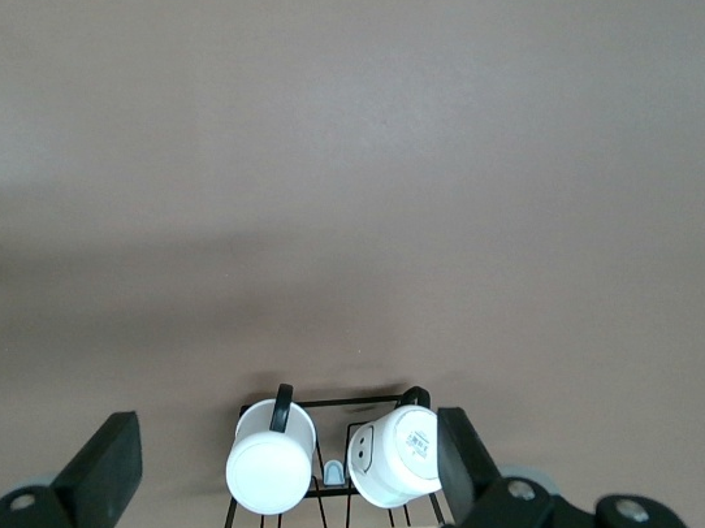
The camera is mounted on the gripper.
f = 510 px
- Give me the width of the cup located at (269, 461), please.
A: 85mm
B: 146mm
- A
